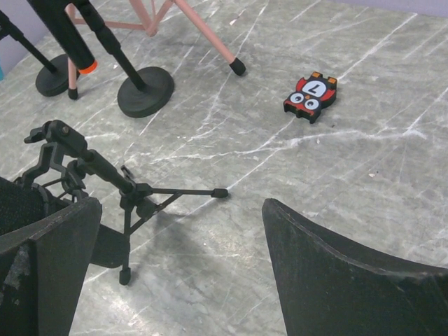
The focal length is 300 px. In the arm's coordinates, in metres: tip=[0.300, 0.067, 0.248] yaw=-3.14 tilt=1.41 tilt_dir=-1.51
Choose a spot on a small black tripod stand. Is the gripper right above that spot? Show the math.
Small black tripod stand: pixel (66, 143)
Where the gripper would land: (257, 283)
Offset right in the image ≈ -0.121 m
Offset up in the image ≈ 0.088 m
Image right, in the arm's axes = (cos(yaw), sin(yaw)) = (cos(-3.14), sin(-3.14)) = (-1.000, -0.002)
Image up, in the arm's axes = (-sin(yaw), cos(yaw)) = (0.002, -1.000)
Move = offset right × image right + offset up × image up = -0.121 × (-1.000, -0.002) + 0.088 × (0.002, -1.000) = (0.121, -0.088) m
Goal = tip + move = (0.300, 0.067) + (0.121, -0.088) = (0.421, -0.021) m
Length of the move = √(0.121² + (-0.088)²) = 0.150 m
Lined up (within 0.02 m)? 0.150 ≥ 0.02, so no
